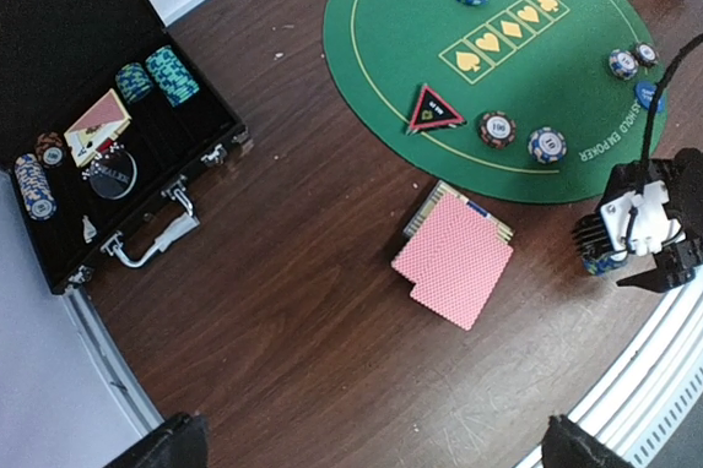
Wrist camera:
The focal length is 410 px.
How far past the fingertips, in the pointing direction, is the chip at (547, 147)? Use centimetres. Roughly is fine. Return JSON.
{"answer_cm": 36}
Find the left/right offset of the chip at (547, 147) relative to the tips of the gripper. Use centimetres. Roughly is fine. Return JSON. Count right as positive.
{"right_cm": 19}
